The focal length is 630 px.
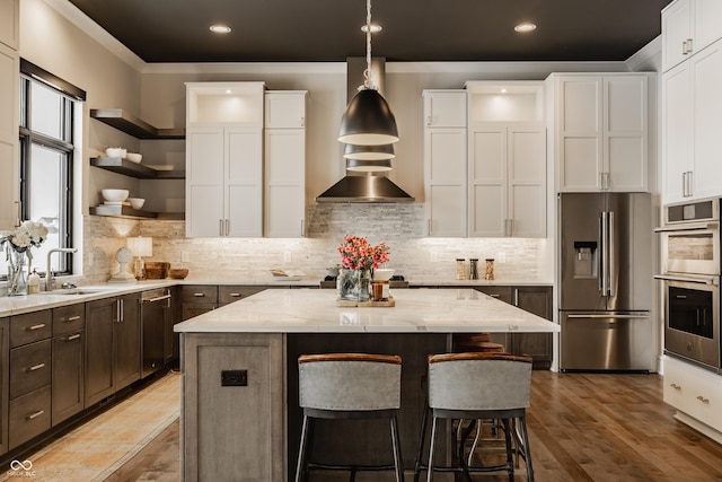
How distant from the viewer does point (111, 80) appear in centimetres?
630

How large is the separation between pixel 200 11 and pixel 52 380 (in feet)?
10.7

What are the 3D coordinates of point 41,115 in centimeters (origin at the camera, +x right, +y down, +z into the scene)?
(-260, -102, 511)

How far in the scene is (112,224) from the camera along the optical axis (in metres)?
6.36

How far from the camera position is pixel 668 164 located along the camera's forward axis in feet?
15.3

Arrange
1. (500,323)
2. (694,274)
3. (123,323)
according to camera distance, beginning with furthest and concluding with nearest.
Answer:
(123,323) → (694,274) → (500,323)

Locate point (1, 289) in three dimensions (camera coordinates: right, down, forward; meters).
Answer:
(-2.52, 0.34, 4.42)

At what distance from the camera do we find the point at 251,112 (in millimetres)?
7020

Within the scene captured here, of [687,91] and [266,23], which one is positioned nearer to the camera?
[687,91]

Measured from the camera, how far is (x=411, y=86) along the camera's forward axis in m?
7.07

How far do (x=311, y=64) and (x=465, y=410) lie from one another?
17.1 ft

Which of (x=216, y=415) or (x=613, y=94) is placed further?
(x=613, y=94)

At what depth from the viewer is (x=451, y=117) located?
6.73m

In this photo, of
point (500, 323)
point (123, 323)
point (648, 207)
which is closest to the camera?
point (500, 323)

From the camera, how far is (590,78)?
6.41m

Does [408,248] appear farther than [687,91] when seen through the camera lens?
Yes

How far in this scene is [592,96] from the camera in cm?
642

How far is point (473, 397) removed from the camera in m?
2.70

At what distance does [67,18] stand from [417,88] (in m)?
3.58

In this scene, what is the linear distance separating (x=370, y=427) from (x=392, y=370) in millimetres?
719

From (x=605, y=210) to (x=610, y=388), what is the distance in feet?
5.81

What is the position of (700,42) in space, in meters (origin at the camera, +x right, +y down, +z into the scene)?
(2.27, -1.33, 4.22)

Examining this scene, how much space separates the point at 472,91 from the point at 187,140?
10.1 feet
